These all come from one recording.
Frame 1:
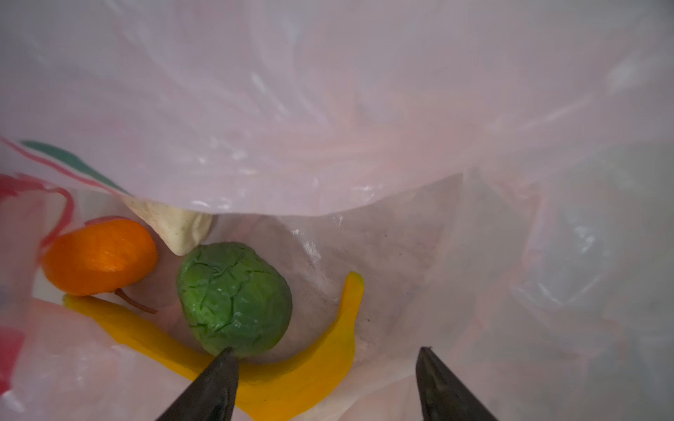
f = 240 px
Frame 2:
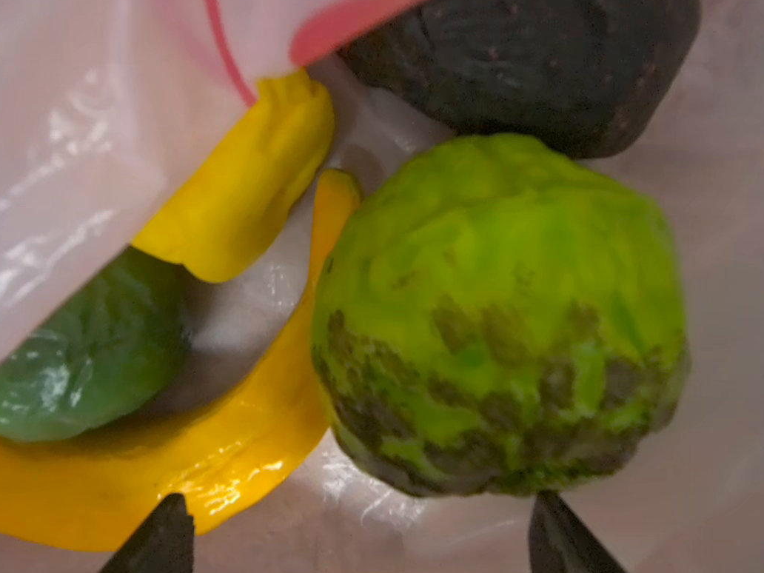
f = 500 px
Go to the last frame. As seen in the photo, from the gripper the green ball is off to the right.
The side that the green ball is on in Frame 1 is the left.
